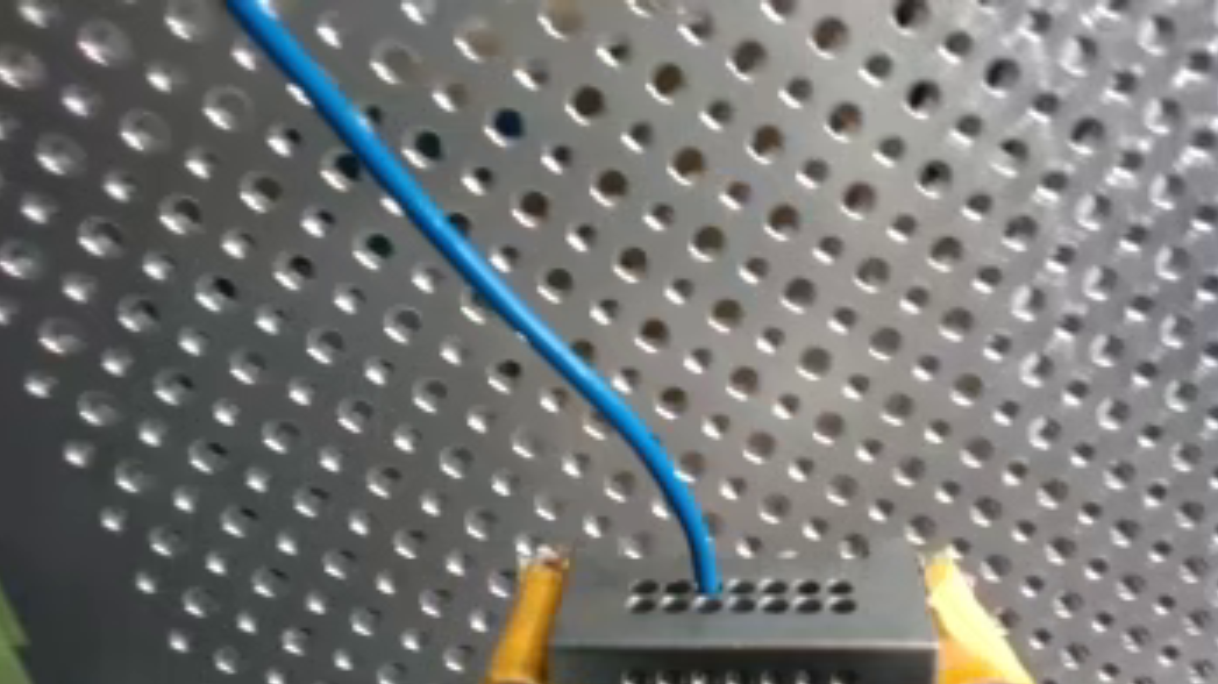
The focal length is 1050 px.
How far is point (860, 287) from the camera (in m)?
0.28
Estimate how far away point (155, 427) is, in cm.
27.7
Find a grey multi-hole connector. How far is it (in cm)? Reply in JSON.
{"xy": [811, 636], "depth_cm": 10.9}
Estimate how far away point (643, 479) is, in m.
0.29
